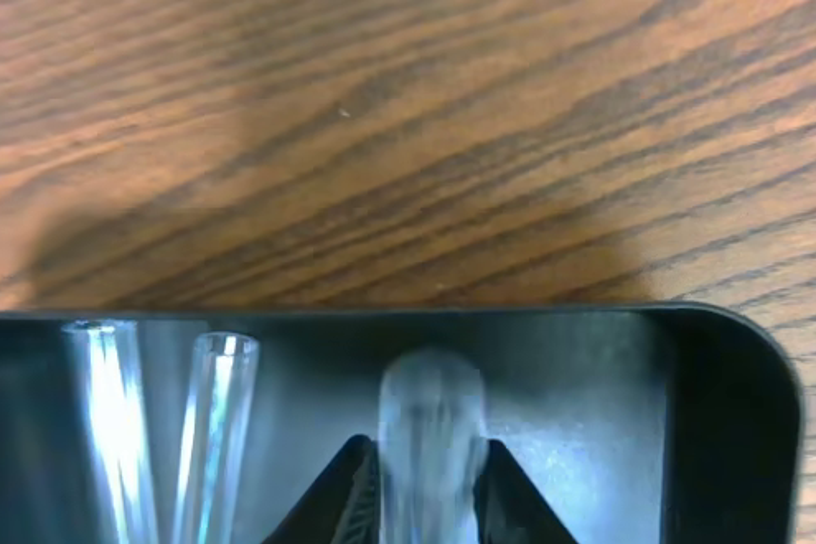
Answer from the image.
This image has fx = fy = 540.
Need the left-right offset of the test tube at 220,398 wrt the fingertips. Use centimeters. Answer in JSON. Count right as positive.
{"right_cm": -6.4}
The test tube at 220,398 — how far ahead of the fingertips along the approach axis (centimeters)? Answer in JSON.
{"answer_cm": 4.6}
